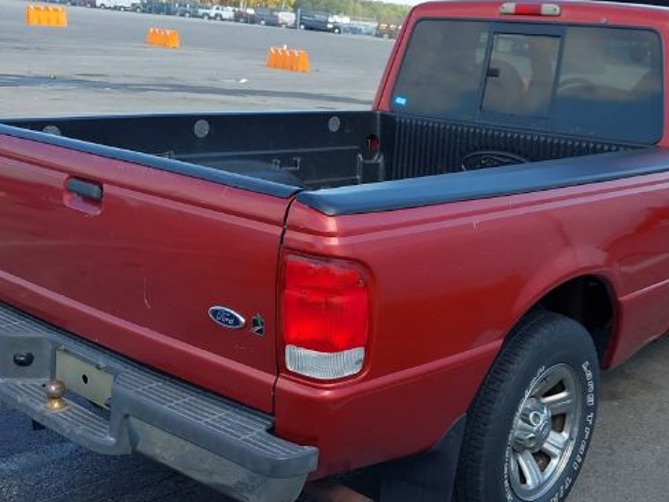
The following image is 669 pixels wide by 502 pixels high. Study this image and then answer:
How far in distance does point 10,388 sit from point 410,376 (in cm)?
142

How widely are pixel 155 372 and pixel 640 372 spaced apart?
3.20 meters

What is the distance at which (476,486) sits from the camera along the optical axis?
3.22 metres

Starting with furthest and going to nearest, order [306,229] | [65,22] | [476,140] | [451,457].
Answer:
1. [65,22]
2. [476,140]
3. [451,457]
4. [306,229]

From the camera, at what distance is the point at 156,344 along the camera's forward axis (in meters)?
3.07

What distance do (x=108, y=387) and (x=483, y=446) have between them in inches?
47.6

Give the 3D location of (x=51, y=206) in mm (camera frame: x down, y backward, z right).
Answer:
(-149, -3350, -935)

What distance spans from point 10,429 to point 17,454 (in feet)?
0.84

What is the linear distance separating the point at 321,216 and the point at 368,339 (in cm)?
37

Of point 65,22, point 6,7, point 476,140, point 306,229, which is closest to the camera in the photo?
point 306,229

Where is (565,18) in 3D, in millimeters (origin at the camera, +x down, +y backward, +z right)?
(-1113, -4585, 1104)

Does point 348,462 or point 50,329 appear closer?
point 348,462

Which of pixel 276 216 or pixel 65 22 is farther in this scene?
pixel 65 22

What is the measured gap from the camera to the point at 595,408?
3.74 m

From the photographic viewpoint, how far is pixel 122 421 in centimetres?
299

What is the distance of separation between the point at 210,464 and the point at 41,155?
1.27m

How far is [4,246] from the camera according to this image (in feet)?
11.9

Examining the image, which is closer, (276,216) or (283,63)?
(276,216)

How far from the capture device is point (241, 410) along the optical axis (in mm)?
2875

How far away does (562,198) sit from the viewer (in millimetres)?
3288

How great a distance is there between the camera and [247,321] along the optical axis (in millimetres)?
2781

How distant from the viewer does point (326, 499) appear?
3.17m

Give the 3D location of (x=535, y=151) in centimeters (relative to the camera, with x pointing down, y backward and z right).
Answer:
(-48, -465, 97)
